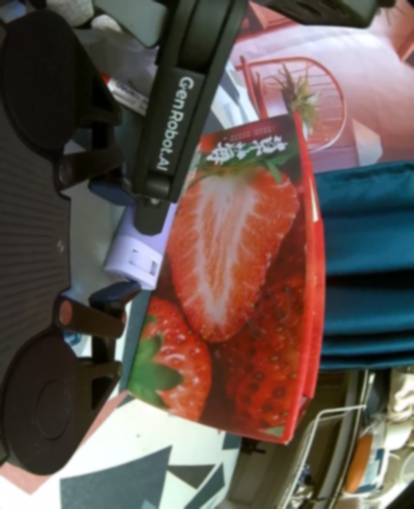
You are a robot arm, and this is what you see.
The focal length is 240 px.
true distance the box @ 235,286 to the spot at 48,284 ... 12.8 cm
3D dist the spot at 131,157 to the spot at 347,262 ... 42.9 cm
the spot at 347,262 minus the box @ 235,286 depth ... 24.0 cm
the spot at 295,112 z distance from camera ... 22.0 cm
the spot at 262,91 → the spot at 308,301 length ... 95.4 cm
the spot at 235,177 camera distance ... 21.2 cm
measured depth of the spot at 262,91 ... 78.8 cm
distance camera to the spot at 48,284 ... 5.1 cm
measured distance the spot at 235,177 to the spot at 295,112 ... 11.7 cm
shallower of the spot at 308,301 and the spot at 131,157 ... The spot at 308,301
